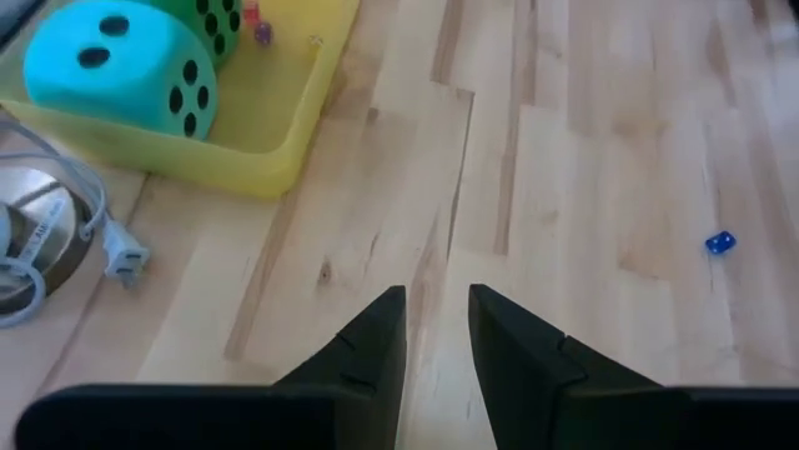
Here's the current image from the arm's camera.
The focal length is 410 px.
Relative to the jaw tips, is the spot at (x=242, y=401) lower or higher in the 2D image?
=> lower
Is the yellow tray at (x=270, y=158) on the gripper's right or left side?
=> left
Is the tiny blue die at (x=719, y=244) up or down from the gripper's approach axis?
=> down
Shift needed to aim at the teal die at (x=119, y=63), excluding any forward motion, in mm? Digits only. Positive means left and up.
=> +176, +67
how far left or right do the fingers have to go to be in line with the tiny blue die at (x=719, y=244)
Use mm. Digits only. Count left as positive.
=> -239
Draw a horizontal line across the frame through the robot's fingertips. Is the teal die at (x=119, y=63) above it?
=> yes
